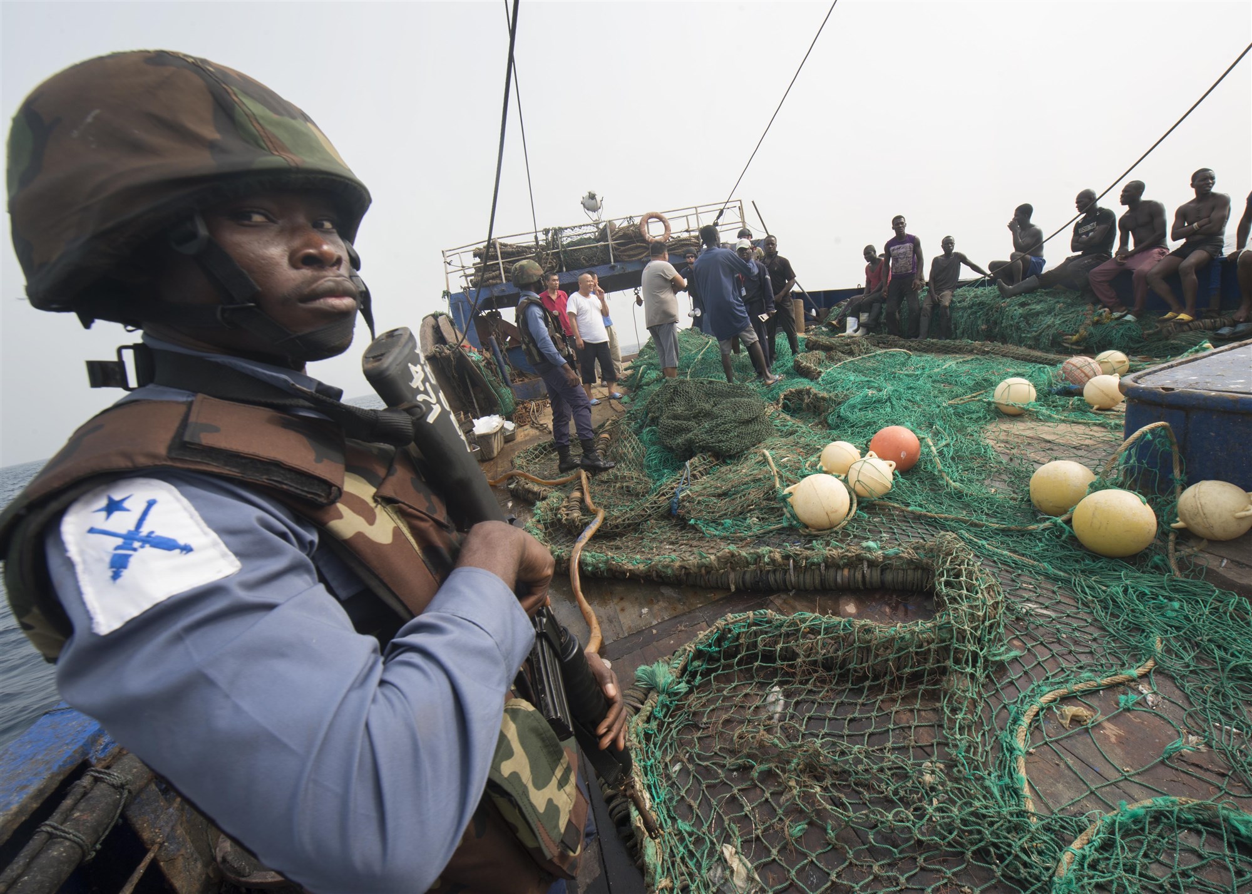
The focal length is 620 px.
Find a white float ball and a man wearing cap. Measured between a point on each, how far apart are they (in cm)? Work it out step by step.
White float ball: pixel (1114, 522), depth ≈ 233.4 cm
Man wearing cap: pixel (557, 370), depth ≈ 458.8 cm
Gap across the image ≈ 249.3 cm
Depth gap = 458.8 - 233.4 = 225.4 cm
Total distance = √(gap across the image² + depth gap²) = √(249.3² + 225.4²) = 336.1 cm
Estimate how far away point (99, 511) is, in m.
0.84
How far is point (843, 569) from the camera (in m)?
2.44
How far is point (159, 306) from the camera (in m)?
1.04
